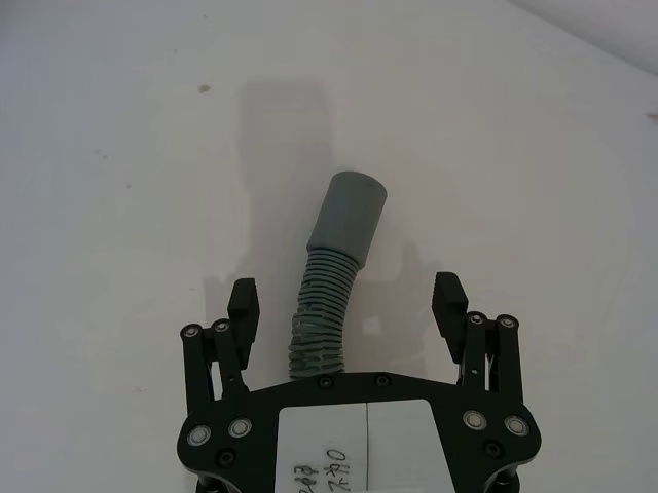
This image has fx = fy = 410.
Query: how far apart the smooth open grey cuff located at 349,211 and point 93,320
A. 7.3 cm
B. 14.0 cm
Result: B
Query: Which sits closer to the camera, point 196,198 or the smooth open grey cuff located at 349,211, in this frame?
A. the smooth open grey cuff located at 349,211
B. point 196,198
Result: A
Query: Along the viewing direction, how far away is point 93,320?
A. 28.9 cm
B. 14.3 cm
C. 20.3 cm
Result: C
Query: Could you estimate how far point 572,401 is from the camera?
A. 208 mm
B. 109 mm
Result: A
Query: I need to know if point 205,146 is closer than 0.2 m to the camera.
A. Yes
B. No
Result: B
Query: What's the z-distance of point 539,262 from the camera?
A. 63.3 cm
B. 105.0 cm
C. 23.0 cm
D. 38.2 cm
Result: C
